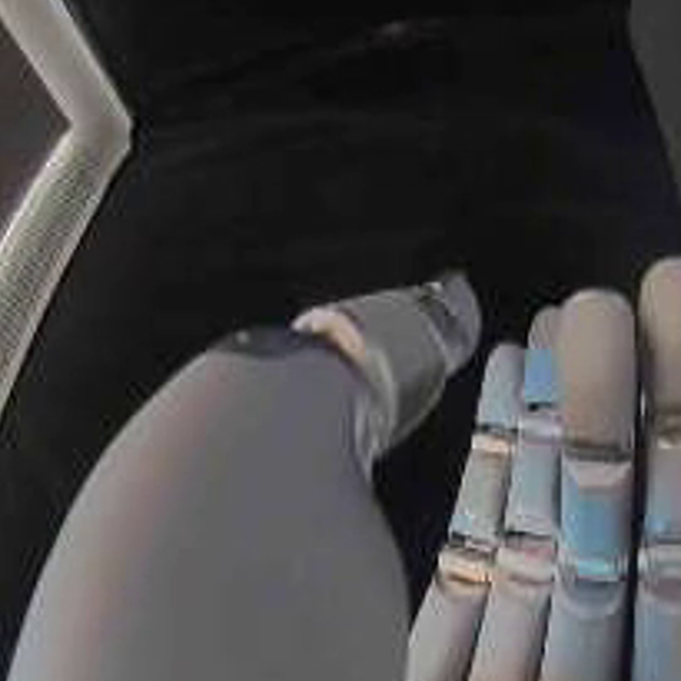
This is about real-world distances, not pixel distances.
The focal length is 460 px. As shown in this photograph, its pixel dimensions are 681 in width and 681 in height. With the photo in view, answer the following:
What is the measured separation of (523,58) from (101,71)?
138.9 centimetres

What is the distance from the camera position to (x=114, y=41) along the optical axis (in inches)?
53.37

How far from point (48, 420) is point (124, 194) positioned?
25.38 inches

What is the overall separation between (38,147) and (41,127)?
5.7 centimetres

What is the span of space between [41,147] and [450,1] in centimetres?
137.5

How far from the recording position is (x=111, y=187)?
144.5cm

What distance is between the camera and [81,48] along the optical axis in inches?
52.99

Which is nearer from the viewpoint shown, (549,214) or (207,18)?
(549,214)

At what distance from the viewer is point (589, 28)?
917mm

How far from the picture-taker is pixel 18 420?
1087 millimetres

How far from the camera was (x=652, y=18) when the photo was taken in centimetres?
43.3

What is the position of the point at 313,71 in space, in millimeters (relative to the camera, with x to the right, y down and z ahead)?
(-82, -623, 1229)

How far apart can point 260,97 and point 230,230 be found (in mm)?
440

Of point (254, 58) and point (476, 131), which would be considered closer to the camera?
point (476, 131)

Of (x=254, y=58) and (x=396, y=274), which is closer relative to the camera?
(x=396, y=274)

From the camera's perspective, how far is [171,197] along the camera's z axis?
1231 millimetres

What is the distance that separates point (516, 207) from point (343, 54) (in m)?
0.698

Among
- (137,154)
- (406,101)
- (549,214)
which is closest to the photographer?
(549,214)

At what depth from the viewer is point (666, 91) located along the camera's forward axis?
42.6 centimetres

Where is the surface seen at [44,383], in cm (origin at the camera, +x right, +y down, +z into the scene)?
(-82.3, 6.4, 109.8)

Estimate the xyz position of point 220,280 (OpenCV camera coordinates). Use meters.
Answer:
(-0.263, -0.110, 0.976)

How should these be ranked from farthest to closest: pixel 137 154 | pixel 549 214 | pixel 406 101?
1. pixel 137 154
2. pixel 406 101
3. pixel 549 214

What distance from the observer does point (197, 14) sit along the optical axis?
124.4 cm
